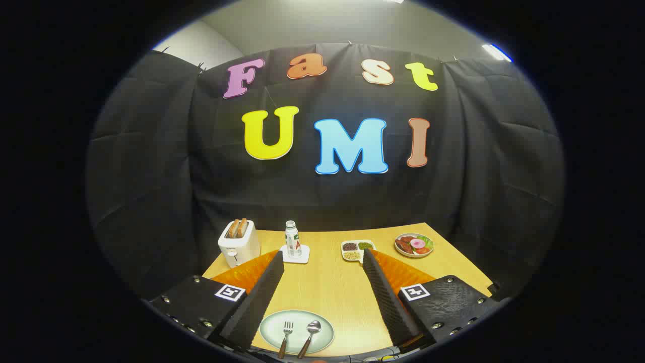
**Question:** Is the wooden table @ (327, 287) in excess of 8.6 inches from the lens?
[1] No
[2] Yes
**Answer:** 2

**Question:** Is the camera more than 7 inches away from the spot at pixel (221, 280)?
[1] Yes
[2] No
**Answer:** 2

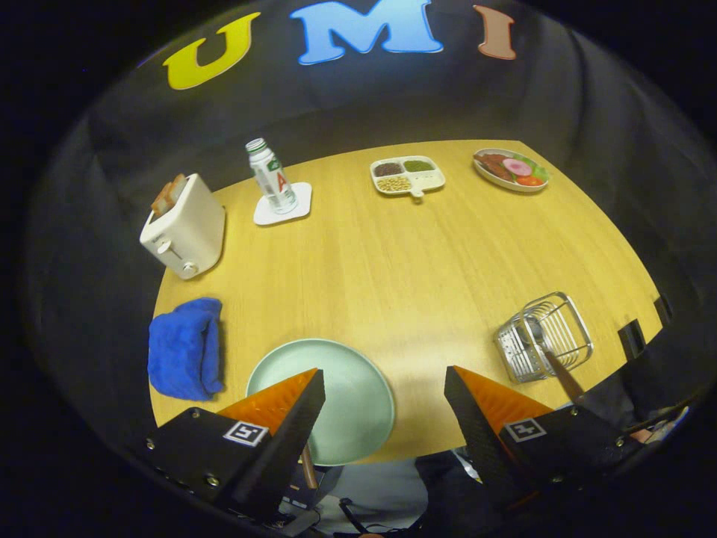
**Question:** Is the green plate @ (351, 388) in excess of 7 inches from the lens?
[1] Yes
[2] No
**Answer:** 1

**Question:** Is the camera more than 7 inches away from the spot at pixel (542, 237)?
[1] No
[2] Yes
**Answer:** 2

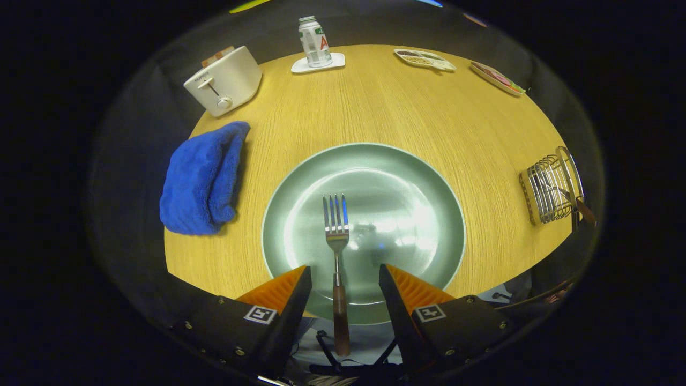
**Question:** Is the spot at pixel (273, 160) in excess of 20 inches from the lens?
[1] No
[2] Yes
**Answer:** 1

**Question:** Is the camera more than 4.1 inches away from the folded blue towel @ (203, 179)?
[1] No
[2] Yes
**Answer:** 2

